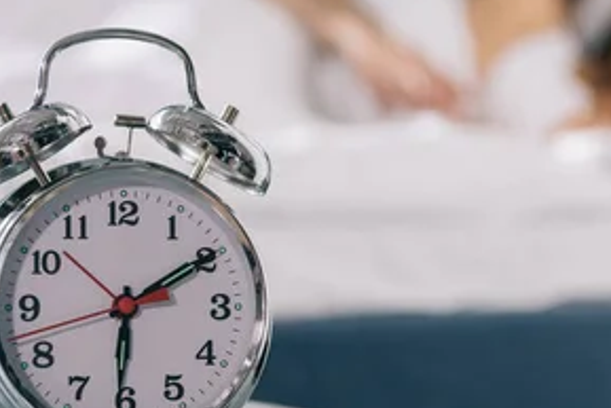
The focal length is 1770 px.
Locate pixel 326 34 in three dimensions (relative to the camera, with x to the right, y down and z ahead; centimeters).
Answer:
(3, -23, 245)

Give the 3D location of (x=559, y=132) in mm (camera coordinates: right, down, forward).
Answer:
(329, -93, 2292)

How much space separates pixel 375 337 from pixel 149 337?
75 cm

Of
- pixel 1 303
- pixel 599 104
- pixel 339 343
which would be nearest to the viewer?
pixel 1 303

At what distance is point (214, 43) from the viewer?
7.88ft

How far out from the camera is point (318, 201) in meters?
1.70

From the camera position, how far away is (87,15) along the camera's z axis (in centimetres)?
273

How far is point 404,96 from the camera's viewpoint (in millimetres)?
2398

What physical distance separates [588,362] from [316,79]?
0.84 metres

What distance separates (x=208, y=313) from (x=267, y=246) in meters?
0.73

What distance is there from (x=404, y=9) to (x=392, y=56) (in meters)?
0.09

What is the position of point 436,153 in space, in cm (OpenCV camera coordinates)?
(13, -5, 179)

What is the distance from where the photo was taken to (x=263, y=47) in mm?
2422

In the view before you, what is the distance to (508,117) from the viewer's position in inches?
92.8

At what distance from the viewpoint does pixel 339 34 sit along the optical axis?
8.03 ft

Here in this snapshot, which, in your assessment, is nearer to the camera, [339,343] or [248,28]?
[339,343]

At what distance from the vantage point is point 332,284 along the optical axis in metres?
1.65

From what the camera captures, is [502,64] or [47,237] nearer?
[47,237]

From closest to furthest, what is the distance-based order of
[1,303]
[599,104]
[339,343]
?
[1,303], [339,343], [599,104]

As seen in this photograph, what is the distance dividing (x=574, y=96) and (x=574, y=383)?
68 cm

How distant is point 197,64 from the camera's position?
2.38m

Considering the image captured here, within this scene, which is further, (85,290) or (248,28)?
(248,28)

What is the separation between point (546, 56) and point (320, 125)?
0.32 metres
